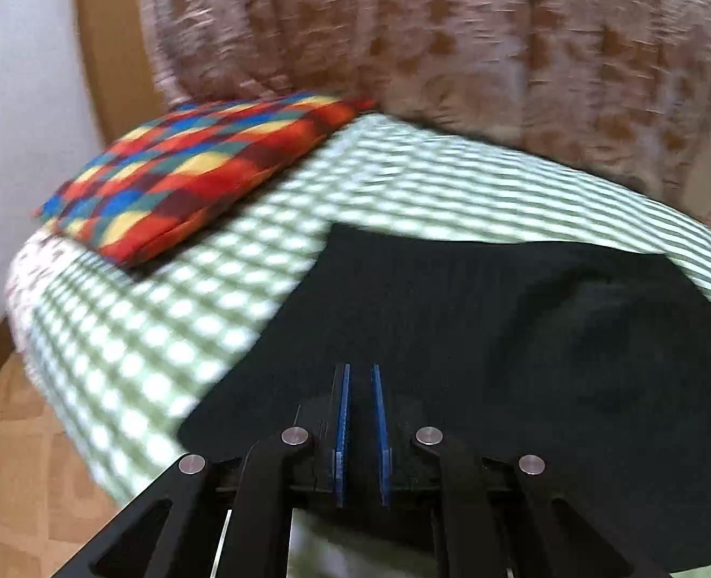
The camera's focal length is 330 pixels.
Depth of the point at (x=519, y=385) from the viewer?
1) 16.3 cm
2) 54.3 cm
3) 29.7 cm
1)

Depth of the point at (x=168, y=195) from the viewer?
1) 56.6 cm
2) 27.8 cm
2)

Depth of the point at (x=498, y=238) from the viewer?
1) 46.6 cm
2) 27.9 cm
2)

Depth of the point at (x=458, y=44) from the viewer?
1) 20.6 cm
2) 34.4 cm
3) 12.3 cm
4) 7.4 cm
2)

Depth of the point at (x=418, y=437) from the viewer?
1) 11.2 cm
2) 7.6 cm
3) 16.4 cm
4) 24.1 cm
2)

